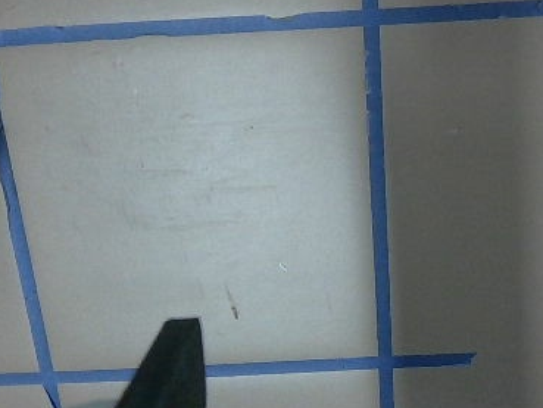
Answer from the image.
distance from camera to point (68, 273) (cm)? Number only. 48.7
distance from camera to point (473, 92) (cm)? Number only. 41.0
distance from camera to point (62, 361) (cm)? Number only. 51.2
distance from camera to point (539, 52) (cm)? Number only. 39.7
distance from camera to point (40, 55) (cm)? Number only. 43.6
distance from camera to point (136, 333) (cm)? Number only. 49.7
